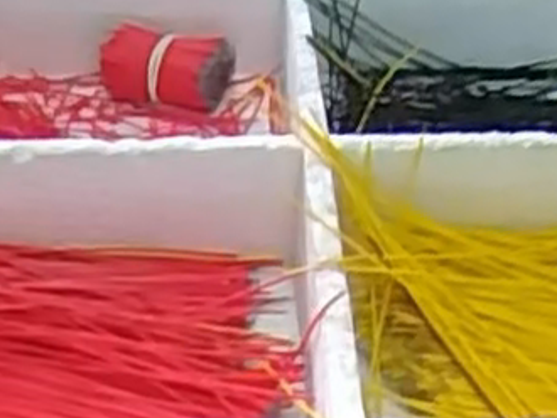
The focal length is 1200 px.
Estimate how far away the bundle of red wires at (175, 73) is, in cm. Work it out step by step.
Edge pixels: (98, 58), (232, 79)
Real size ≈ 6.1 cm
Size in pixels = √((232 - 98)² + (79 - 58)²) = 136 px
Depth = focal length · real size / size in pixels = 1200 · 6.1 / 136 = 53.8 cm
